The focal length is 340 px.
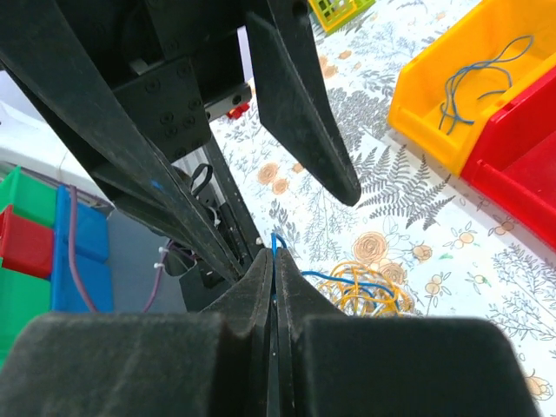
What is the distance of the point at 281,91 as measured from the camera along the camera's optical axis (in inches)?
5.82

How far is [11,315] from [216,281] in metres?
0.258

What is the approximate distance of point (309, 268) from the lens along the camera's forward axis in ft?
1.369

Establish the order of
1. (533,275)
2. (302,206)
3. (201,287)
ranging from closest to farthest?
(533,275) → (302,206) → (201,287)

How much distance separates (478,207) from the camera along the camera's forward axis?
1.129 feet

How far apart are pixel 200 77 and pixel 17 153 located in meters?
0.331

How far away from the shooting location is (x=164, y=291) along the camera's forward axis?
54.1cm

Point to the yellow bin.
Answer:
(426, 122)

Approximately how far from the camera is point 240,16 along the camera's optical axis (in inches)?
5.73

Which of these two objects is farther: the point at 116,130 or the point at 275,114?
the point at 275,114

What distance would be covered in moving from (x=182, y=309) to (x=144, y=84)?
1.386 feet

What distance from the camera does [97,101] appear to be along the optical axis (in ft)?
0.350

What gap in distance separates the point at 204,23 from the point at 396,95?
1.019 feet

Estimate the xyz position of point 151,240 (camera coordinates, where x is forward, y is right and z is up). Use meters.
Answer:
(0.620, -0.231, -0.051)

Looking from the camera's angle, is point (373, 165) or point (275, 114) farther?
point (373, 165)

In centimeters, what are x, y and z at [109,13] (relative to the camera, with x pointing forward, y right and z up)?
(12.0, -6.0, 7.1)

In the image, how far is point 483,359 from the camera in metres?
0.031

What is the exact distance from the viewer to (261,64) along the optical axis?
0.487 feet
